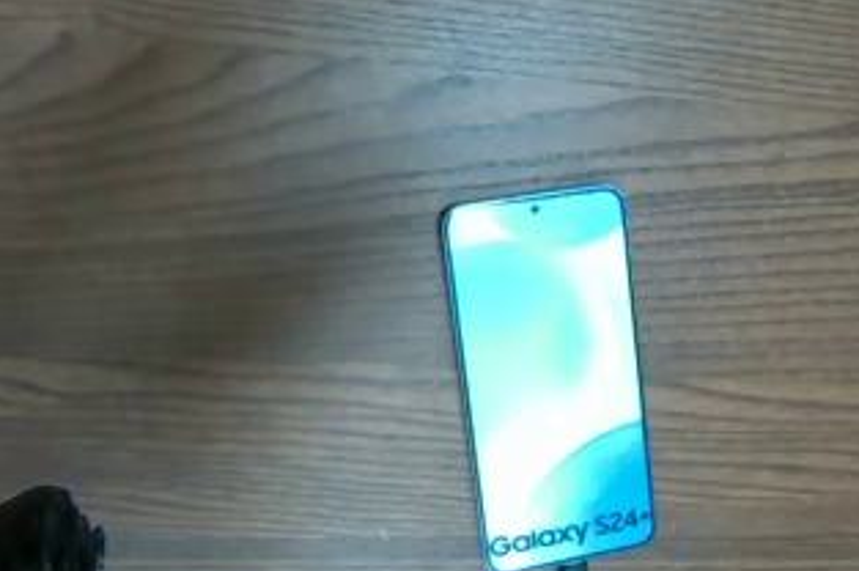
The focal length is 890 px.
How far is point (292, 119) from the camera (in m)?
0.343
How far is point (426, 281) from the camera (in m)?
0.362
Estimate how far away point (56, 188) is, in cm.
33.0
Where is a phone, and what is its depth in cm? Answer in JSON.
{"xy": [536, 248], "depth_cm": 36.1}
